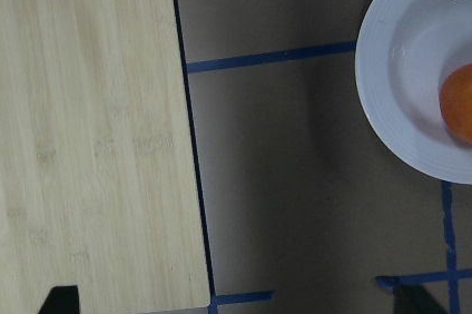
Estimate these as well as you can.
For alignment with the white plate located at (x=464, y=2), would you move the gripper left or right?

Right

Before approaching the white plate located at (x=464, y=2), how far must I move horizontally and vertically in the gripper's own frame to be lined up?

237 millimetres right; 125 millimetres up

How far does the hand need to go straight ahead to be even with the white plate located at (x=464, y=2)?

Approximately 325 millimetres

